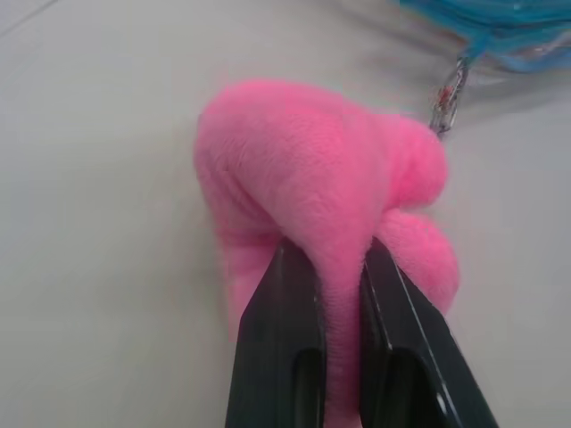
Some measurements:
Are the camera and pixel [381, 297] separated by more than 11 cm? Write 1 for yes and 0 for no.
0

Who's closer to the camera, pixel [345, 172] or pixel [438, 243]?
Pixel [345, 172].

distance camera pixel [282, 219]
Measure in centimeters.
7.3 cm.

Range to pixel [358, 406] (centimeters)?
6.8 cm.

